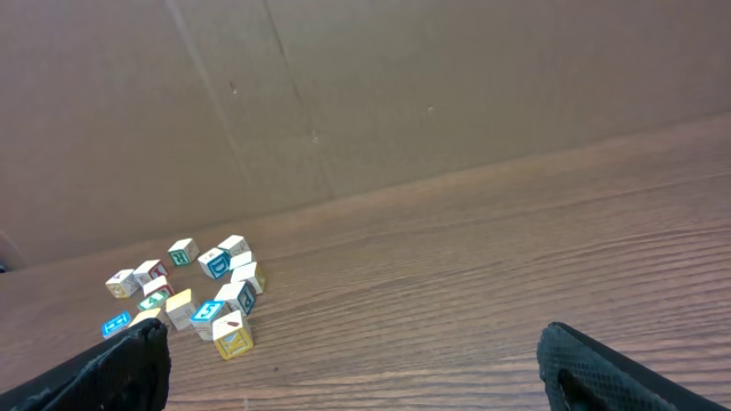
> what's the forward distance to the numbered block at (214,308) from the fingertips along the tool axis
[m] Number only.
0.247
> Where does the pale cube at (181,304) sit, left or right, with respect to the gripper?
left
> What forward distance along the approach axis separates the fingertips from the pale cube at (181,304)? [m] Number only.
0.271
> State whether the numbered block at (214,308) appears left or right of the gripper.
left
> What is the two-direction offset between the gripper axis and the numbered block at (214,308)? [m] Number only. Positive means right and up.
(-0.164, -0.201)
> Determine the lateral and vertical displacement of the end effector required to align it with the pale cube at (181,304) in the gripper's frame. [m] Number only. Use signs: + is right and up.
(-0.214, -0.216)
